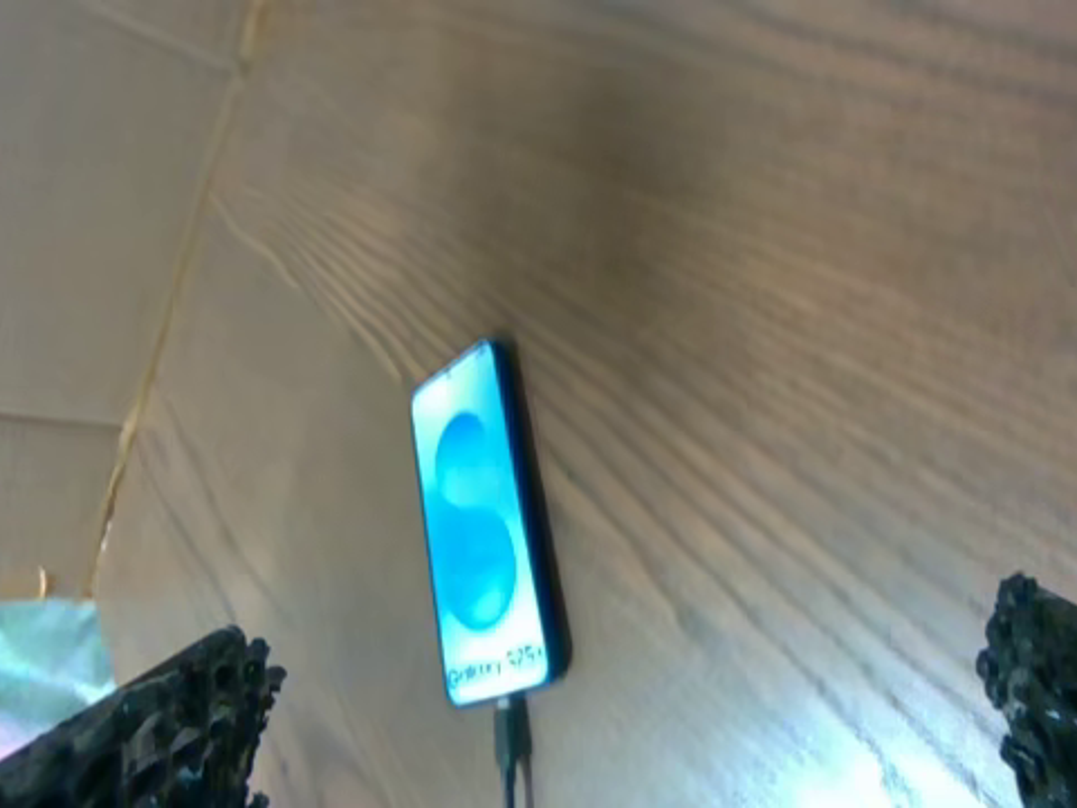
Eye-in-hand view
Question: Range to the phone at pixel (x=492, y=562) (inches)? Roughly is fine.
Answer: 13 in

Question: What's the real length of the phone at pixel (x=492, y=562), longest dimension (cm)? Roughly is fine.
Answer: 15 cm

